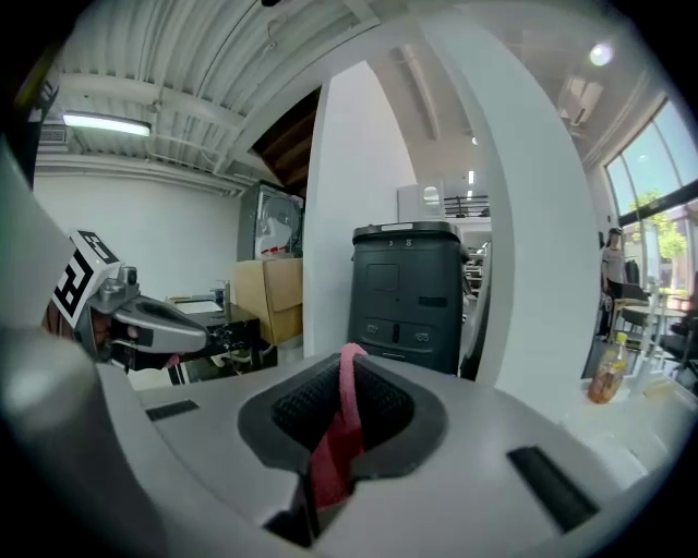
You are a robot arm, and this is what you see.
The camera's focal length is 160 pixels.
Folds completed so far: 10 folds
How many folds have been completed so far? 10 folds have been completed so far.
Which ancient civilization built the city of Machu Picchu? The Inca civilization built Machu Picchu.
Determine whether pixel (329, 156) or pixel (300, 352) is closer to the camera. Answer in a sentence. That's pixel (329, 156).
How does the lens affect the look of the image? Wide fisheye distortion with dark corners
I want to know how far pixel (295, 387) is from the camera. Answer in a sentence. The depth is 2.4 inches.
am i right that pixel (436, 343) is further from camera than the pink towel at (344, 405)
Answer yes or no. yes
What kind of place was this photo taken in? An indoor workshop or lab space
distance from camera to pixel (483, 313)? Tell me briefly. Looks like 30.2 inches.
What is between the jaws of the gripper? A strip of pinkish-red fabric is between the gripper's jaws.
